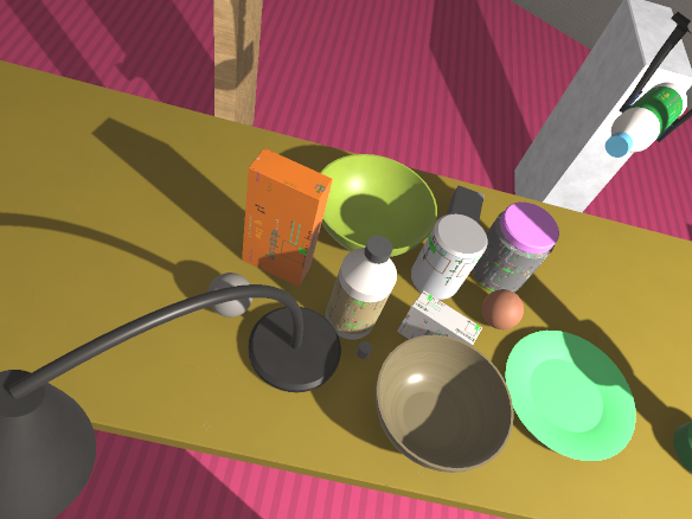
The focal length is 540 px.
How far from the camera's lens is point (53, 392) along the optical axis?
1.367 feet

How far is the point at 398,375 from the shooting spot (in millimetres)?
679

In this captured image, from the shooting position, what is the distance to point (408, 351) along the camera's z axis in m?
0.672

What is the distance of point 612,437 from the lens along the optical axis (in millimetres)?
698

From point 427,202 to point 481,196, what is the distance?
0.110 m

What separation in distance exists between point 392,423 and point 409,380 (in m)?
0.064

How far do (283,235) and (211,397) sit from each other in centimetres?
21.5

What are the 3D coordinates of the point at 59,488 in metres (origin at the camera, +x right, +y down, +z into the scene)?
(-0.227, 0.182, 0.418)

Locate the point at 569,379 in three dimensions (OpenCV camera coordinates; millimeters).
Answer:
(309, 167, 746)

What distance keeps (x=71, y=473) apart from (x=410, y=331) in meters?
0.433

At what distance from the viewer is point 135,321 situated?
1.368 feet

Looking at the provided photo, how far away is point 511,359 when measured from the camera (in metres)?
0.734

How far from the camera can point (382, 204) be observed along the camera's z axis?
86.2cm

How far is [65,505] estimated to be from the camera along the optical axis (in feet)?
1.401

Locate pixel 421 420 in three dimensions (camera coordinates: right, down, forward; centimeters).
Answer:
(9.4, 20.0, 66.8)

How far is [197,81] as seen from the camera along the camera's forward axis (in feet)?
7.580
